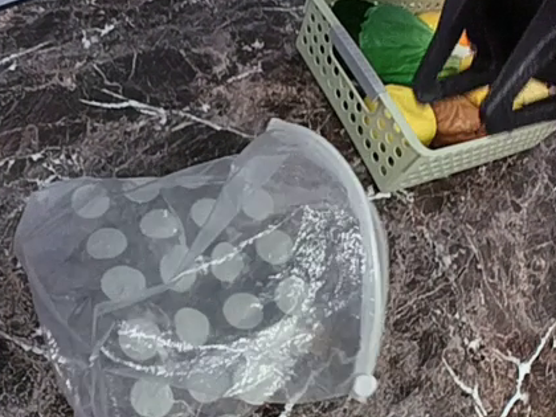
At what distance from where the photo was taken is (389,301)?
0.365 meters

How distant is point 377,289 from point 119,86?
284 millimetres

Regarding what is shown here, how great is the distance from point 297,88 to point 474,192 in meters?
0.214

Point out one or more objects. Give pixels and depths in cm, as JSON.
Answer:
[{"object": "bag", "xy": [211, 301], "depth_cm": 30.1}, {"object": "zipper", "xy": [377, 287], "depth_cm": 28.9}, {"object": "light green slotted basket", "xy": [380, 148], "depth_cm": 38.6}]

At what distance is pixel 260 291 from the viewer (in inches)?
12.14

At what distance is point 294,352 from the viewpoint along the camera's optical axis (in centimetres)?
30.2

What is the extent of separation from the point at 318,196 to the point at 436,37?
0.137 metres

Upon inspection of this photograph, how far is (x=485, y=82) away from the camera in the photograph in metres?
0.225

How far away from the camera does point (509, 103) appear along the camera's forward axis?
0.167 metres

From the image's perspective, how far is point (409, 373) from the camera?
340mm

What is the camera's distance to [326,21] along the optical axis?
0.395m

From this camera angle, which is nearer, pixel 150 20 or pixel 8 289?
pixel 8 289

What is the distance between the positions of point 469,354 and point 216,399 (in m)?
0.226

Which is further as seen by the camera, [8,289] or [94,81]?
[94,81]

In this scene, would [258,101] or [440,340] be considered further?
[258,101]

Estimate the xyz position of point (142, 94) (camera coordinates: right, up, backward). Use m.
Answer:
(-0.122, 0.104, -0.391)

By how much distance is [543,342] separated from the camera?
392 millimetres

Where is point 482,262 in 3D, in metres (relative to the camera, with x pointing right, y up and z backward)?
(0.200, -0.052, -0.411)
